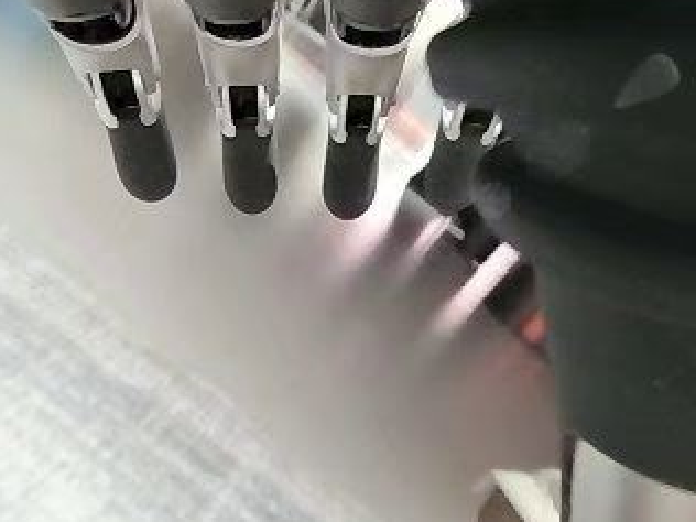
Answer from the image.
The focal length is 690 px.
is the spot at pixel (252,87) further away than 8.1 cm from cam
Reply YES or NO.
YES.

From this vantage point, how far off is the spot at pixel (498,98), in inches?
Looks like 2.7 in.

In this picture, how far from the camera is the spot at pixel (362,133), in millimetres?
165 mm from the camera.

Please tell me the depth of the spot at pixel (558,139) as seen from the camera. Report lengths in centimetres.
6.3 cm, roughly.

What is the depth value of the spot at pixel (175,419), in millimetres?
863 mm, roughly.

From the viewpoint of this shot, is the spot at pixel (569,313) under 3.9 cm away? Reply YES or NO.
NO.

